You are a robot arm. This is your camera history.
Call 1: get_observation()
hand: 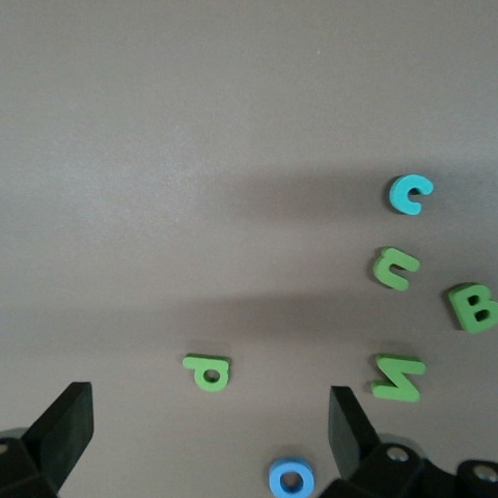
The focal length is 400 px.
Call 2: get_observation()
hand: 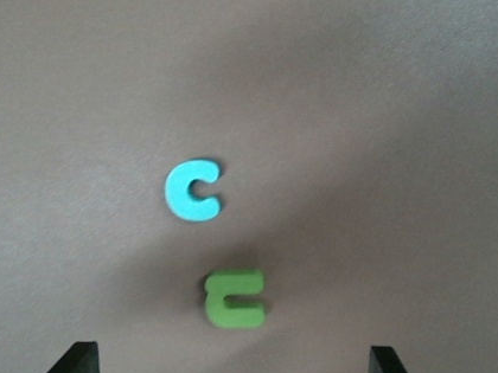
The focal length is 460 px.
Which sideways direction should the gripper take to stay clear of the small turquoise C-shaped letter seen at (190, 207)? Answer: Right
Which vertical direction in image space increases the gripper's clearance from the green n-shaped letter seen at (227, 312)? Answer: Down
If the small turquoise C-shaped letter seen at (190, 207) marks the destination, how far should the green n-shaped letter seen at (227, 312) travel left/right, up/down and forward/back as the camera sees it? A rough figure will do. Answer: 0.01 m left, then 0.04 m up, then 0.01 m back
